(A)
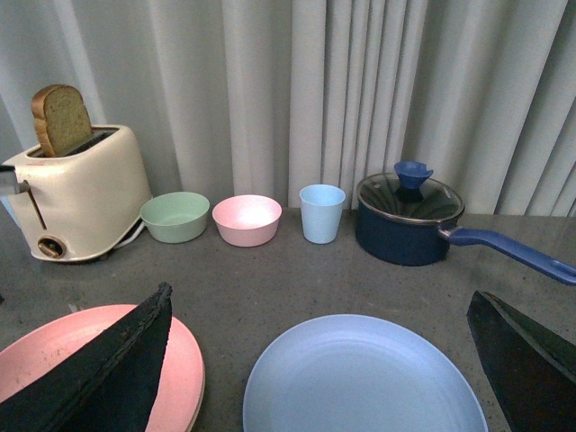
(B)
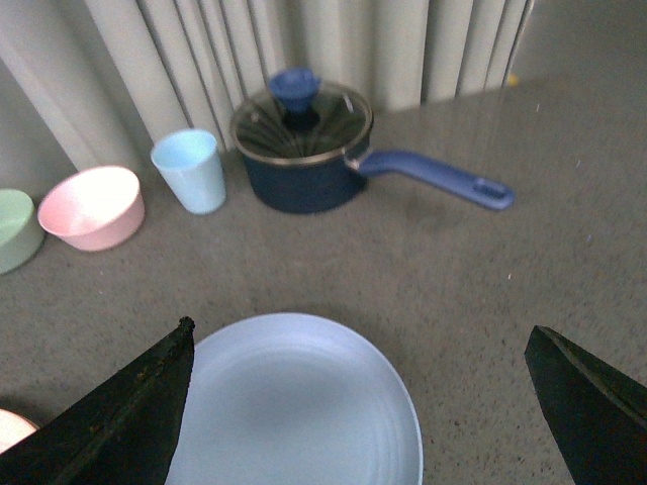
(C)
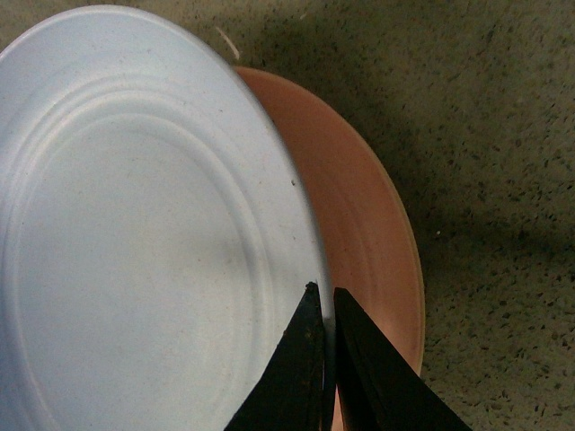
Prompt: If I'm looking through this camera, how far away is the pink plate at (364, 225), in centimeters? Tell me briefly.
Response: Depth: 14.3 cm.

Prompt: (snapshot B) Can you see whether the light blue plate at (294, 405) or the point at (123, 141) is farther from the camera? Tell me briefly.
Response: The point at (123, 141), by depth.

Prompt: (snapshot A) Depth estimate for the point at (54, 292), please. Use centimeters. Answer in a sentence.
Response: It's roughly 49.6 cm from the lens.

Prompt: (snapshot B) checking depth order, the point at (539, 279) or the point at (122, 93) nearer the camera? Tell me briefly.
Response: The point at (539, 279), I think.

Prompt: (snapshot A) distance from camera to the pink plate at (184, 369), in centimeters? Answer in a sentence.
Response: It's roughly 36.8 cm from the lens.

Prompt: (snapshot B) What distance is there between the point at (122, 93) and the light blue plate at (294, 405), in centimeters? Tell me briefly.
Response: ~44.1 cm

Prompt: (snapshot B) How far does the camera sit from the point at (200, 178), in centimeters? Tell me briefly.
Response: Maybe 45.6 cm.

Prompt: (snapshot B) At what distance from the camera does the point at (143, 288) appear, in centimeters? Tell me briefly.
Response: Approximately 43.4 cm.

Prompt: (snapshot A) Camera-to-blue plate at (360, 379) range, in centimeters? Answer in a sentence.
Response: Its depth is about 37.9 cm.

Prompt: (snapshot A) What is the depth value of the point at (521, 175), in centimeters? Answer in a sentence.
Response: Its depth is about 65.3 cm.

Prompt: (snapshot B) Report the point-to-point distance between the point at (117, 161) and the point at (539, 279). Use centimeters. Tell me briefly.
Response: Roughly 54.4 cm.

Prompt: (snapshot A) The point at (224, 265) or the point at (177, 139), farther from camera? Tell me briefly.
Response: Probably the point at (177, 139).

